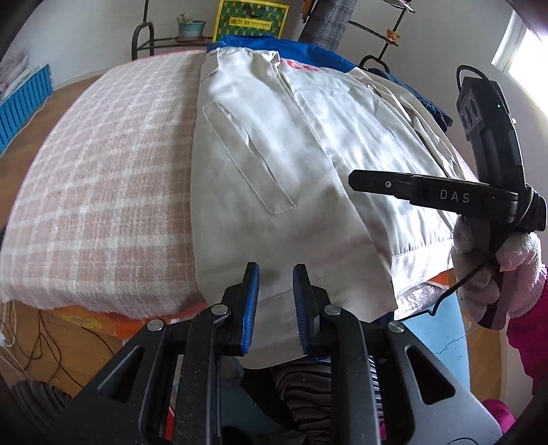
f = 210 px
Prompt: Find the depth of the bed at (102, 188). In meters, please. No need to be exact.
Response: 0.16

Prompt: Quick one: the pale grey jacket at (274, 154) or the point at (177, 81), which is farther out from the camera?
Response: point at (177, 81)

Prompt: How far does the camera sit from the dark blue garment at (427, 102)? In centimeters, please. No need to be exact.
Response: 49

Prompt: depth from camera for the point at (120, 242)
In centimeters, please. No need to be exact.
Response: 14

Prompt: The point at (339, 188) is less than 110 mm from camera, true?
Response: Nope.

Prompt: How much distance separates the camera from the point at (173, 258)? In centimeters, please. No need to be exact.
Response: 14

